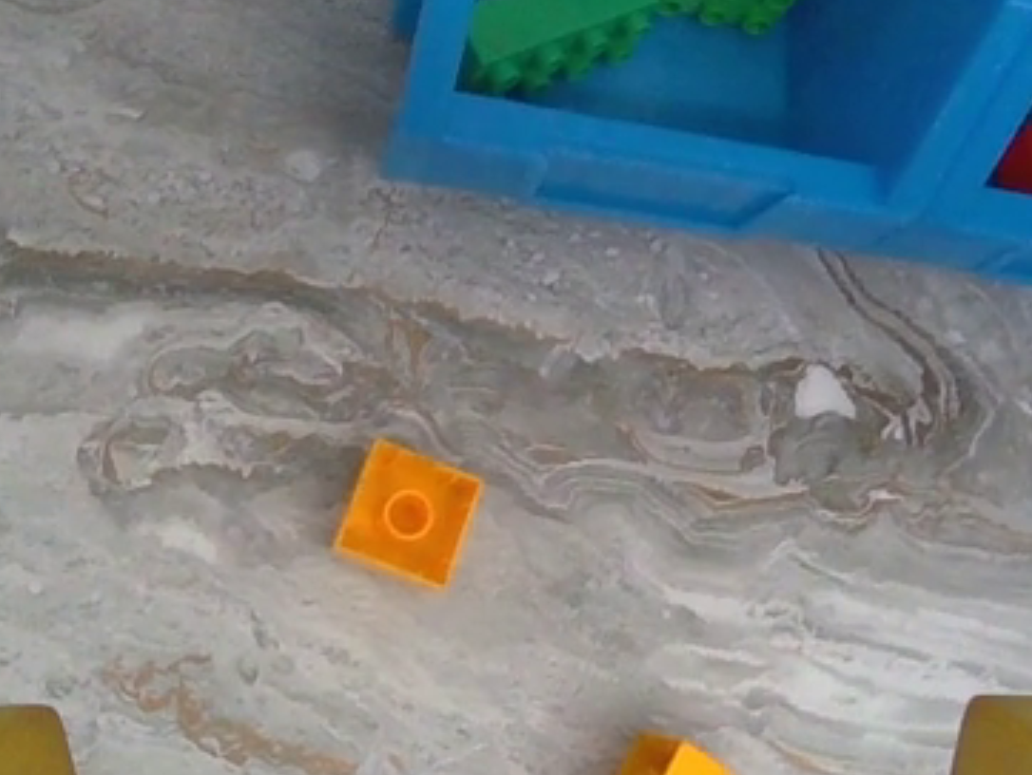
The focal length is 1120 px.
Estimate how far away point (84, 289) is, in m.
0.313
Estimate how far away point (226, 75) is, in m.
0.340
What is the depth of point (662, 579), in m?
0.333
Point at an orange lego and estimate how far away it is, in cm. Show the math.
Location: (406, 525)
Edges: (388, 572), (431, 460)
Span in pixels = sqrt((431 - 388)^2 + (572 - 460)^2) = 120 px
Actual span: about 3.2 cm
Distance = focal length * actual span / span in pixels = 1120 * 3.2 / 120 = 29.9 cm
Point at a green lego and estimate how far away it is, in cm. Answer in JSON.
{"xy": [540, 35], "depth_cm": 32.9}
